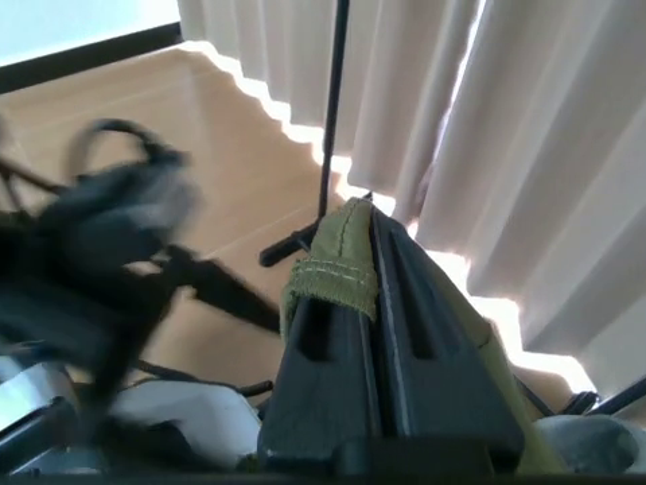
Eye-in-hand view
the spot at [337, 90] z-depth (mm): 1007
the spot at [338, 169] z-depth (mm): 1361
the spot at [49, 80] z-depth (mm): 1700
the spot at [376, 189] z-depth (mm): 1284
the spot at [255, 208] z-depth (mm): 1310
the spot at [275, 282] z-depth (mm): 1150
